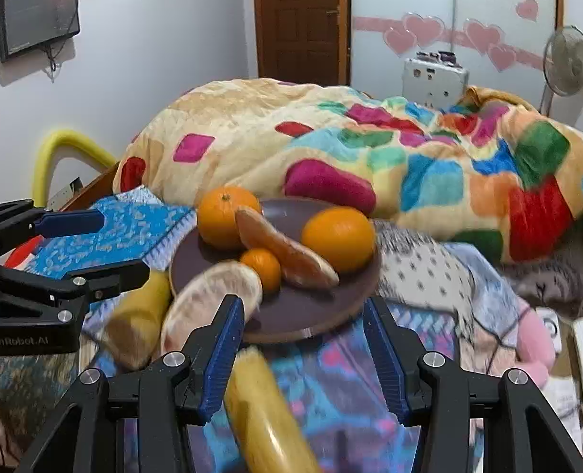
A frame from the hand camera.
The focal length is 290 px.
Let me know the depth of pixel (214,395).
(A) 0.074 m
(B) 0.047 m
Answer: (A) 0.074 m
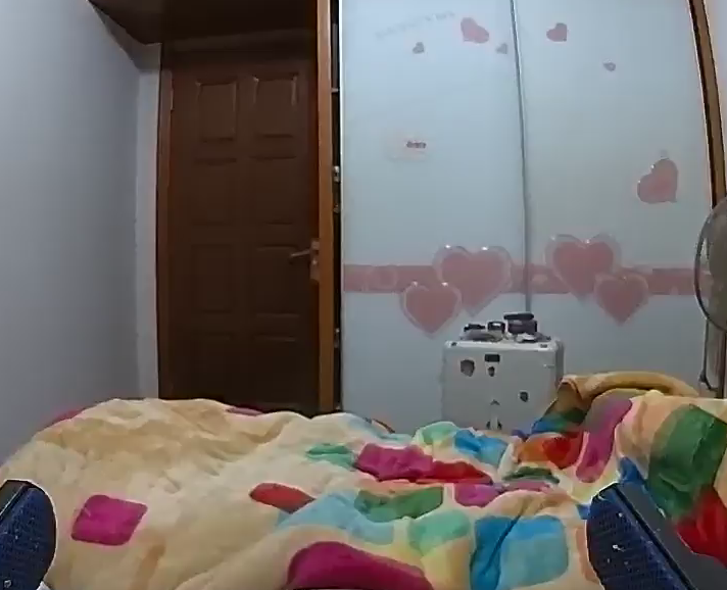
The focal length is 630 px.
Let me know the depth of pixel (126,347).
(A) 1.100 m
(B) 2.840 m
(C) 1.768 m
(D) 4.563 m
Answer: (B) 2.840 m
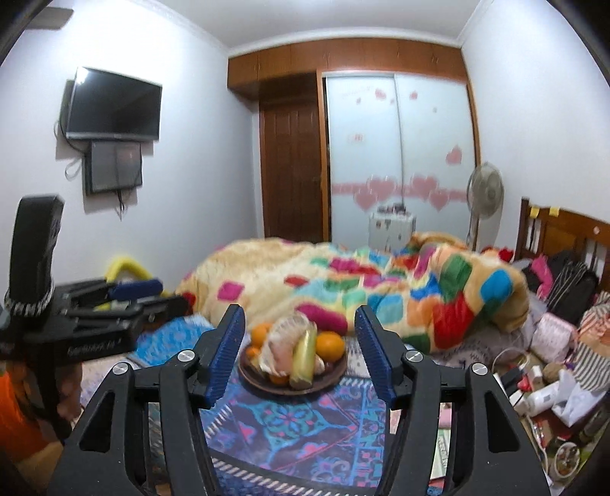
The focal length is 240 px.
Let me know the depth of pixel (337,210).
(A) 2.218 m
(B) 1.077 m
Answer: (A) 2.218 m
